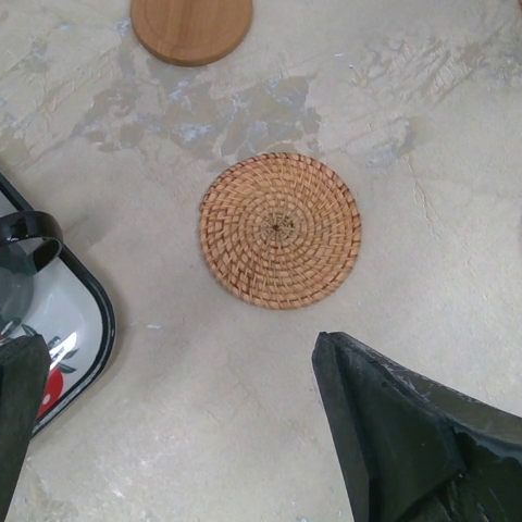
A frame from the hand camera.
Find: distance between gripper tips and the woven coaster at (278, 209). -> 18.6 cm
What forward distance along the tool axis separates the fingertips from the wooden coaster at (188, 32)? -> 27.4 cm
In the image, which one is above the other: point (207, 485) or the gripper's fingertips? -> the gripper's fingertips
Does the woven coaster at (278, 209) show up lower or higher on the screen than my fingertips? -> higher
